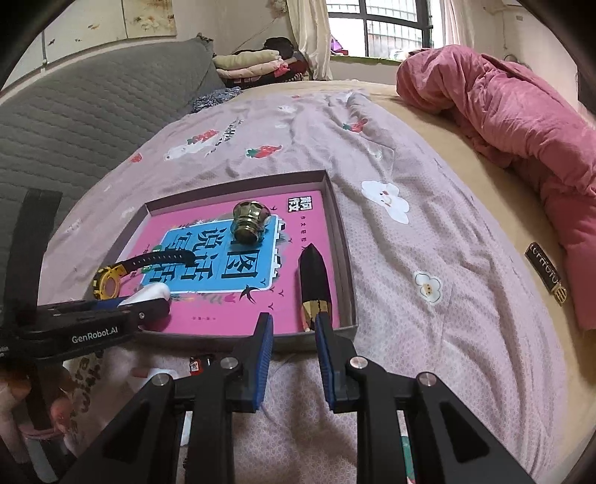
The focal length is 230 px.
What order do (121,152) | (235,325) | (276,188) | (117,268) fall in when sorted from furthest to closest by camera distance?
(121,152) → (276,188) → (117,268) → (235,325)

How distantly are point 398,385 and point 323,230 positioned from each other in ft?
0.647

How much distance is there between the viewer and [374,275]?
210 mm

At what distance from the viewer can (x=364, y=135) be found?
0.433 m

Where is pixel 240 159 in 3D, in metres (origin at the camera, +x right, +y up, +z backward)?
(-0.108, 0.197, -0.405)

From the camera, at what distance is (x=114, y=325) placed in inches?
3.94

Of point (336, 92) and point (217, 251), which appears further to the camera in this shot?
point (336, 92)

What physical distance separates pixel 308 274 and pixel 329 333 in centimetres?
8.8

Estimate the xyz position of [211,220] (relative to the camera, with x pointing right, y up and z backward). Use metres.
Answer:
(-0.116, 0.054, -0.294)

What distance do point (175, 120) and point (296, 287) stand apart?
1.222 metres

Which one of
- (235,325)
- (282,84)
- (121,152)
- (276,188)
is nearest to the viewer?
(235,325)

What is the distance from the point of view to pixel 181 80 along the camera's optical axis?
0.888 m

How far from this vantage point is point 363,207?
0.268 metres

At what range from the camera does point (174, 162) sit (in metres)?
0.468

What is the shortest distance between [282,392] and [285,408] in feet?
0.042

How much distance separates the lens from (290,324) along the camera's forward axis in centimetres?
17.8

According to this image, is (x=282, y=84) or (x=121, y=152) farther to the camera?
(x=282, y=84)

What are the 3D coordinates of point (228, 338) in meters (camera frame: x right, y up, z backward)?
(-0.046, -0.054, -0.145)

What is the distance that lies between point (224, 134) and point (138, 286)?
477mm

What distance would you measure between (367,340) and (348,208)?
174 mm

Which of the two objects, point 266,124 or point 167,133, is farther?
point 167,133

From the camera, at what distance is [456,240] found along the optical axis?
0.700ft

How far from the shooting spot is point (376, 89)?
94.9 cm
